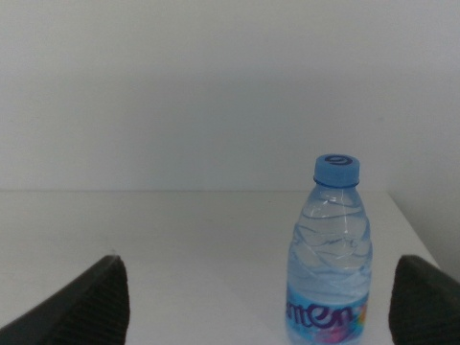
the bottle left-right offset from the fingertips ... right 60 millimeters
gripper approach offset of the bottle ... 170 millimeters
